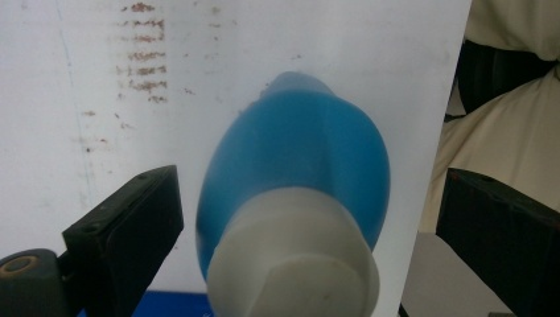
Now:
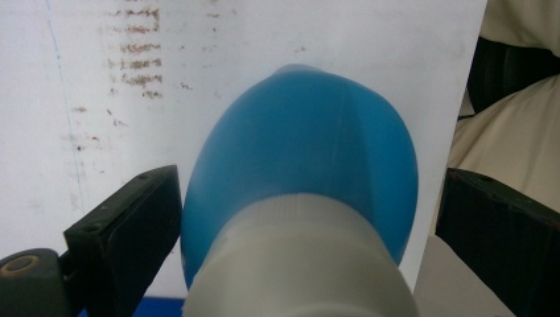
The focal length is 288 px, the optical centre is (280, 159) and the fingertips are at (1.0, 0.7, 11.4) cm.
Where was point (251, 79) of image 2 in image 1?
[250, 85]
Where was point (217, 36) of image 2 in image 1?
[218, 44]
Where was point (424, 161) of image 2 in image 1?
[413, 160]
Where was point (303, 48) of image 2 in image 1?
[298, 55]
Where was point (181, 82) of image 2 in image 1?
[185, 87]
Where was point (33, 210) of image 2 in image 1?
[44, 209]
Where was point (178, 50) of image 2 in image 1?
[183, 58]
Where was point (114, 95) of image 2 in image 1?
[121, 100]
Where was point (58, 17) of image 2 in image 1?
[70, 27]
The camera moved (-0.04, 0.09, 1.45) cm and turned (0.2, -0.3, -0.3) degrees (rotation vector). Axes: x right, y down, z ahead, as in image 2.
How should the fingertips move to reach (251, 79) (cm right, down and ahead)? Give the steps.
In image 1: (250, 85)
Lens distortion: small
Without the rotation = (250, 85) rotated by (-0.2, 0.3, 0.3) degrees = (252, 86)
Shift in y = 86 − 79 = 7 px, too small to triangulate
Depth ≈ 21.3 cm
Right of the camera = (x − centre x) × depth ÷ focal length = (251 − 280) × 21.3 ÷ 288 = -2.1 cm
Down from the camera = (y − centre y) × depth ÷ focal length = (79 − 159) × 21.3 ÷ 288 = -5.9 cm
Offset = (right, down, depth) − fingertips = (-2.1, -5.9, 21.3) − (1.0, 0.7, 11.4) = (-3.1, -6.6, 9.9) cm
Between the fingers? no
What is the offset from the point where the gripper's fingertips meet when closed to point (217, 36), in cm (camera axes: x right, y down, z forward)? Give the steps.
In image 1: (218, 44)
Lens distortion: small
Without the rotation = (218, 44) rotated by (-0.2, 0.3, 0.3) degrees = (220, 45)
Shift in y = 45 − 36 = 9 px, too small to triangulate
Depth ≈ 20.5 cm
Right of the camera = (x − centre x) × depth ÷ focal length = (217 − 280) × 20.5 ÷ 288 = -4.5 cm
Down from the camera = (y − centre y) × depth ÷ focal length = (36 − 159) × 20.5 ÷ 288 = -8.8 cm
Offset = (right, down, depth) − fingertips = (-4.5, -8.8, 20.5) − (1.0, 0.7, 11.4) = (-5.5, -9.5, 9.1) cm
Between the fingers? no
